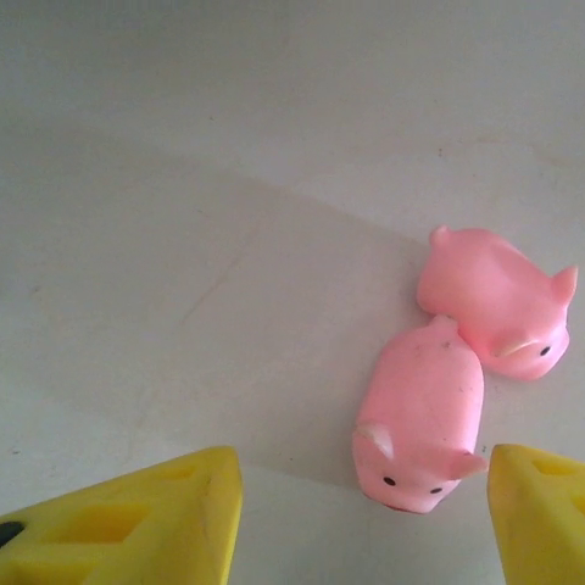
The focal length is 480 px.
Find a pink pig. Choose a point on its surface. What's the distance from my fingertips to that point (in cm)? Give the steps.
Where the fingertips would meet: at (364, 470), depth: about 9.4 cm
Pink pig: at (419, 417), depth: about 11.3 cm
Ahead = object depth - fingertip depth = 11.3 - 9.4 = 1.9 cm
Right of the fingertips: about 1.3 cm
Down from the fingertips: about -0.5 cm
Straight-line distance = sqrt(ahead^2 + right^2 + down^2) = sqrt(1.9^2 + 1.3^2 + (-0.5)^2) = 2.4 cm
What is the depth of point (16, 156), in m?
0.153
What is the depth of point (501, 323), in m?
0.121
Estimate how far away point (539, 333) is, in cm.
12.0
